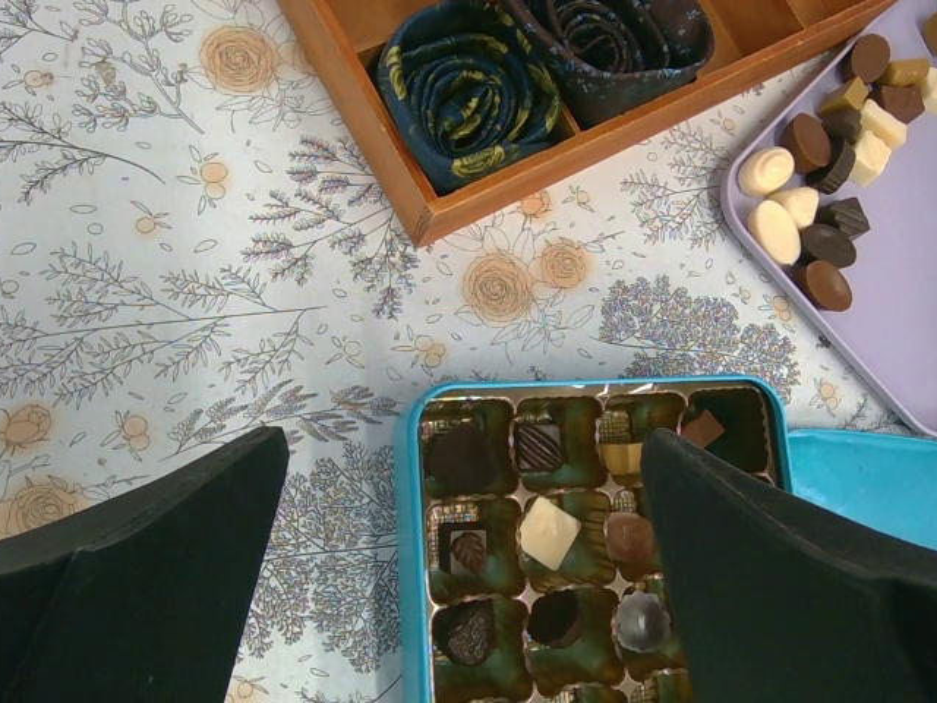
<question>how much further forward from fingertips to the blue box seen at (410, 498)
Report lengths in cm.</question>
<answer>4.3cm</answer>
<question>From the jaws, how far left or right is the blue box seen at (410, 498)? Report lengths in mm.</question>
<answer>24mm left</answer>
